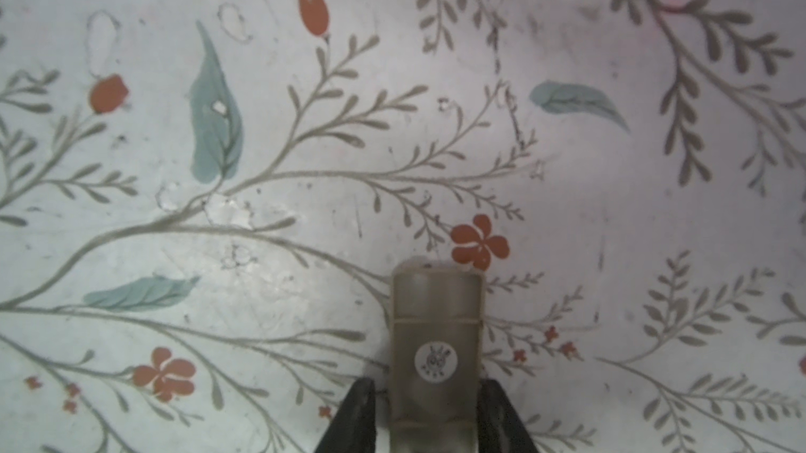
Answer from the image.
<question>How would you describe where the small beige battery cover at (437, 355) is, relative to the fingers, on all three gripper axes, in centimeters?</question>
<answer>0.4 cm to the right, then 1.3 cm up, then 0.2 cm forward</answer>
